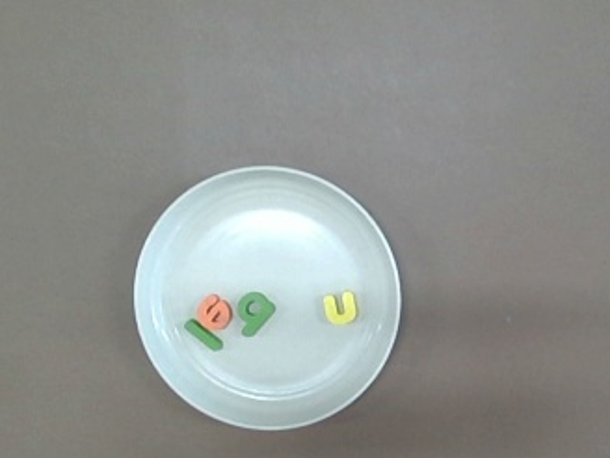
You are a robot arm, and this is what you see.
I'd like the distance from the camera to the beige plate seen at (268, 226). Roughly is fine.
About 55 centimeters from the camera.

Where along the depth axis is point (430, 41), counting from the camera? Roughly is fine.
I'd say 54 centimeters.

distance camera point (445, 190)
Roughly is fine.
I'd say 54 centimeters.

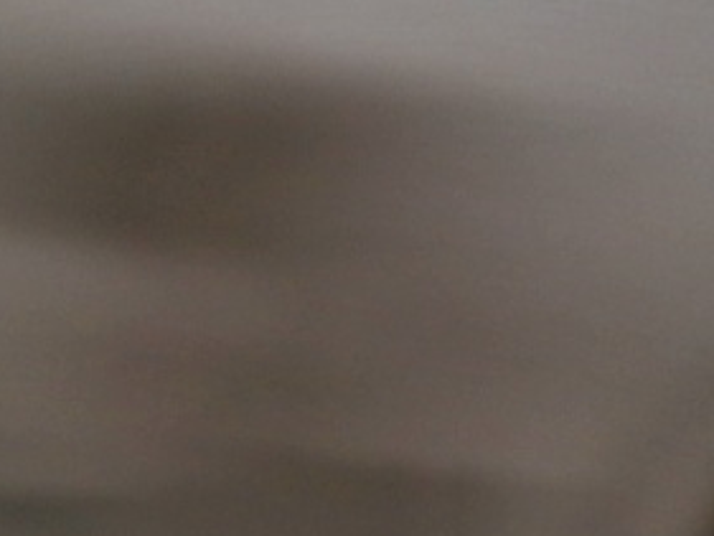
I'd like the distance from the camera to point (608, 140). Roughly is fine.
About 20 centimeters from the camera.

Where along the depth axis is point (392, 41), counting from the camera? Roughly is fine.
I'd say 19 centimeters.

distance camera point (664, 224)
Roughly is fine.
I'd say 21 centimeters.

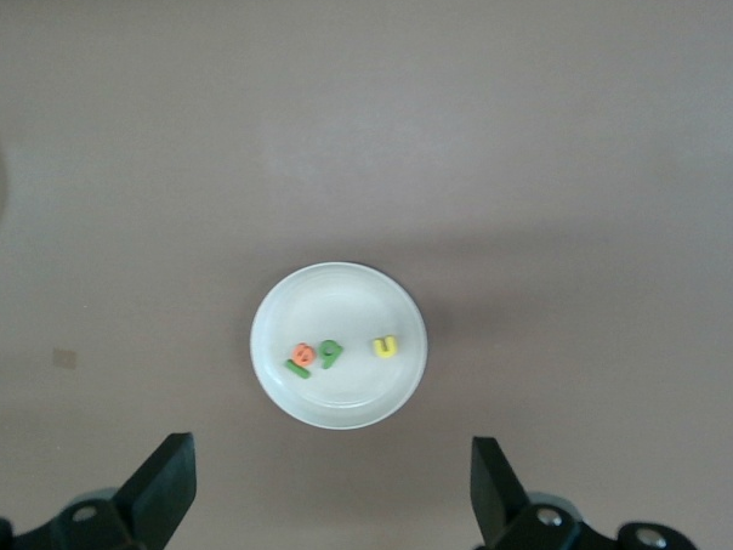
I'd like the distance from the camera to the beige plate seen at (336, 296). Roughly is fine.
About 54 centimeters from the camera.

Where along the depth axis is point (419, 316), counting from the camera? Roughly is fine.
I'd say 52 centimeters.

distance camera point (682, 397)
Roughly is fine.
I'd say 54 centimeters.

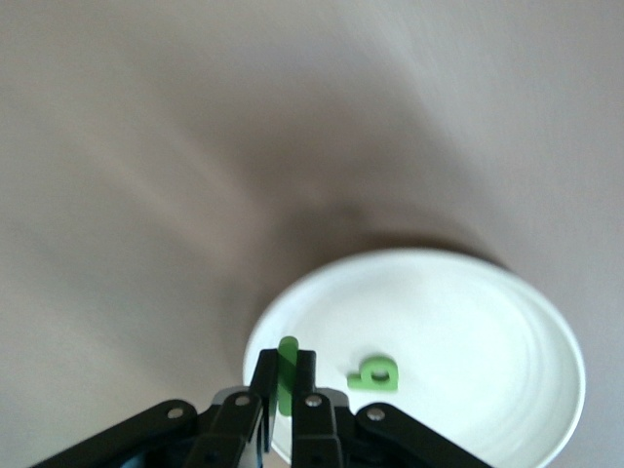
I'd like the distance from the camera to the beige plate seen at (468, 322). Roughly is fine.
About 22 centimeters from the camera.

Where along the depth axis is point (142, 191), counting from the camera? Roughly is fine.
I'd say 22 centimeters.

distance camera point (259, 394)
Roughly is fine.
I'd say 12 centimeters.

